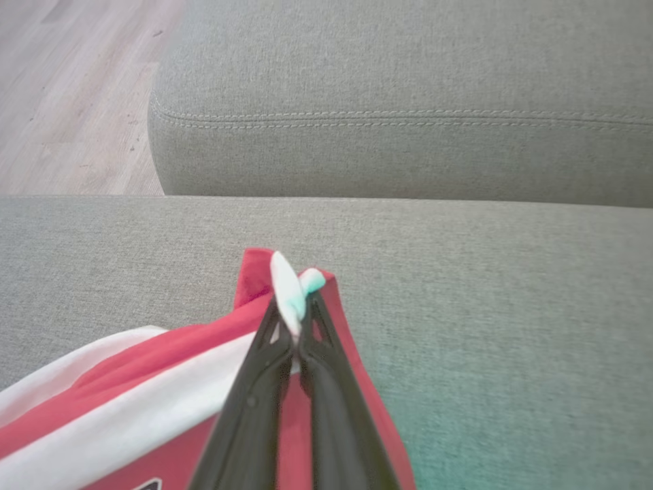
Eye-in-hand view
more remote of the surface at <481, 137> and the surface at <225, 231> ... the surface at <481, 137>
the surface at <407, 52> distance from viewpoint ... 27.7 cm
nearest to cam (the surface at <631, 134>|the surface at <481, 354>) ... the surface at <481, 354>
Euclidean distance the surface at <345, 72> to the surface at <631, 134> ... 21.1 cm
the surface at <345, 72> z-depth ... 28.1 cm
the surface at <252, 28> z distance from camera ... 31.0 cm
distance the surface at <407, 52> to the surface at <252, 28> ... 14.1 cm
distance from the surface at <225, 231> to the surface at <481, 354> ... 13.6 cm
